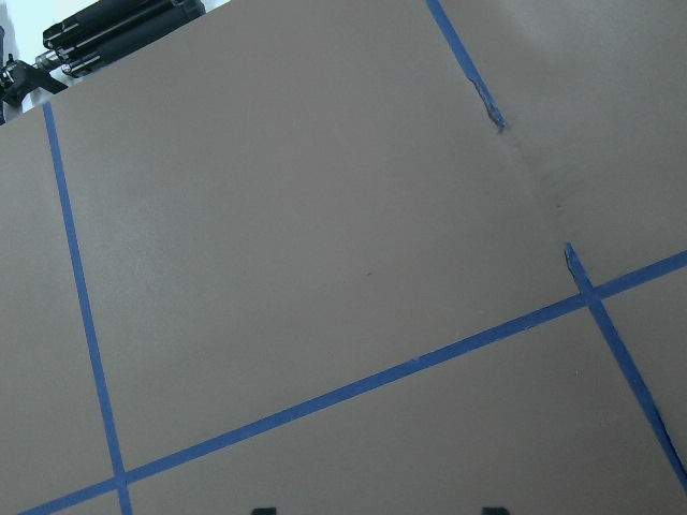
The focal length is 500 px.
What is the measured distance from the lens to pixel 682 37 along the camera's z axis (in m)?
0.385

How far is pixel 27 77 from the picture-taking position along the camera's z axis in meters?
0.619

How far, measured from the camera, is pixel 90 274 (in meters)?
0.477

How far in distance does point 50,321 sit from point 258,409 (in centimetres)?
23.1

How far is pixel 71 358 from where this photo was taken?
0.462m

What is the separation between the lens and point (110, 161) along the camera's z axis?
50.1 centimetres

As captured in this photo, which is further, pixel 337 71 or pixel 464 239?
pixel 337 71

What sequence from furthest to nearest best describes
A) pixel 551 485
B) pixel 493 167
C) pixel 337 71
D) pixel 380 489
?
pixel 337 71, pixel 493 167, pixel 380 489, pixel 551 485

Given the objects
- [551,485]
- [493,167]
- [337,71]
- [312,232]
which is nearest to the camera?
[551,485]

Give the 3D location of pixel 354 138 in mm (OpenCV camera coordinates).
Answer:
(9, -106, 437)

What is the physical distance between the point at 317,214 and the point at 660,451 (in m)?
0.304

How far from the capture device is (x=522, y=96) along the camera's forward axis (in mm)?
407

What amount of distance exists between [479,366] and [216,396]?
0.215m

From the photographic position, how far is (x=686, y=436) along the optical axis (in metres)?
0.328

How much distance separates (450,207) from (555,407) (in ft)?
0.548

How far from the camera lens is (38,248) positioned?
500mm

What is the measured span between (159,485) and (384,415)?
0.199m

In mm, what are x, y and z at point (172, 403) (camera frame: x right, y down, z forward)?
(-147, 123, 426)

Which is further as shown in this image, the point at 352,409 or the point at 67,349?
the point at 67,349

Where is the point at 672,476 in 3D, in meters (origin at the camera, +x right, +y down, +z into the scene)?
(0.215, 0.142, 0.325)

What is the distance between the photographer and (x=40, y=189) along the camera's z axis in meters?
0.516
